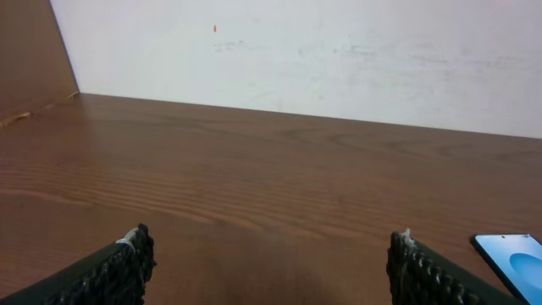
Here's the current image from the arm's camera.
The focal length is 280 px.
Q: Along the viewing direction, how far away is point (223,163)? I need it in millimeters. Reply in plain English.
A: Seen from the camera, point (223,163) lies at a depth of 440 mm.
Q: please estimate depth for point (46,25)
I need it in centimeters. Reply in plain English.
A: The depth of point (46,25) is 57.1 cm.
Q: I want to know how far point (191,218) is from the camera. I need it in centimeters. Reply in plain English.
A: Relative to the camera, point (191,218) sits at a depth of 33.4 cm.
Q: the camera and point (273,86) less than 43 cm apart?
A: nope
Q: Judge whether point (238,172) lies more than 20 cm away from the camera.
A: yep
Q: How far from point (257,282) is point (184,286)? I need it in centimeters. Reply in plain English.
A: The actual distance between point (184,286) and point (257,282) is close to 6.9 cm.
